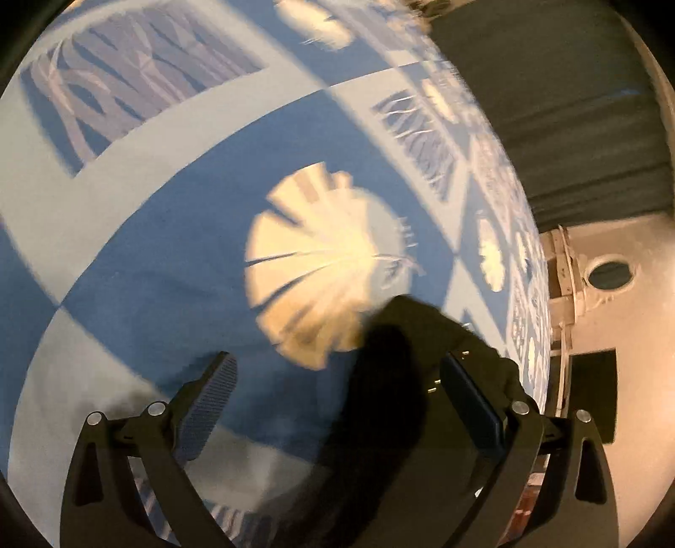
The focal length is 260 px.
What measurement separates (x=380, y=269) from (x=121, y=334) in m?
0.16

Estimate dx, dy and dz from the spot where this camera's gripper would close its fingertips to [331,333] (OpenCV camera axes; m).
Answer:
(-0.003, -0.006, 0.013)

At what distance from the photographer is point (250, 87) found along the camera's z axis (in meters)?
0.13

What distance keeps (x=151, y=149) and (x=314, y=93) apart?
0.14 meters

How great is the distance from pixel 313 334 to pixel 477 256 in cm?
28.4

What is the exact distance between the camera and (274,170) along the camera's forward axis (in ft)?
0.44

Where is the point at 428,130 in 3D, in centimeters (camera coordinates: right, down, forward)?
(12.8, -21.5, 30.4)

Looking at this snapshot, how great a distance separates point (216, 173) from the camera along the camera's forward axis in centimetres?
11.2

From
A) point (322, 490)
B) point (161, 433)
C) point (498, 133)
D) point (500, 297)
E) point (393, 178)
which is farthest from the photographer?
point (498, 133)

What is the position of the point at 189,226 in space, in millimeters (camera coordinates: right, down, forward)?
(-67, -25, 100)

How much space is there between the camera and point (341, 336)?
0.485 feet

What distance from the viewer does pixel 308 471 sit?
116 millimetres

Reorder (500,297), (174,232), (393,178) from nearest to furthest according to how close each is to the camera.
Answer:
(174,232)
(393,178)
(500,297)

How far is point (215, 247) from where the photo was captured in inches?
4.25

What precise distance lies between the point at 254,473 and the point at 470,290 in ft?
0.94

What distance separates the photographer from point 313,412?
12.6cm

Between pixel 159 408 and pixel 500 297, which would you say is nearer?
pixel 159 408

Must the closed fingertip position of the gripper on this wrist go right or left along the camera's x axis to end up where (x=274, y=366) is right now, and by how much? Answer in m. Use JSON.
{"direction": "left", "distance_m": 0.030}

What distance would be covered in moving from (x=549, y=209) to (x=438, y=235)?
3.21 meters

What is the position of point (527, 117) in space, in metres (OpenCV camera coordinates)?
(1.864, -1.620, 1.617)

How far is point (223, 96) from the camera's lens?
4.57 inches

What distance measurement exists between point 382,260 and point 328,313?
2.47 inches

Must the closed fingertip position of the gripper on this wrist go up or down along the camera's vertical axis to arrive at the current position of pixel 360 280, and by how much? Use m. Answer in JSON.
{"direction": "up", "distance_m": 0.036}

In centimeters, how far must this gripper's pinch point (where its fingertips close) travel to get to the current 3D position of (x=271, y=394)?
4.1

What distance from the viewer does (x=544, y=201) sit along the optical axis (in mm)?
2183

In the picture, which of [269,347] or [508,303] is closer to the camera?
[269,347]

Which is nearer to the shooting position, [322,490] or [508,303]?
[322,490]
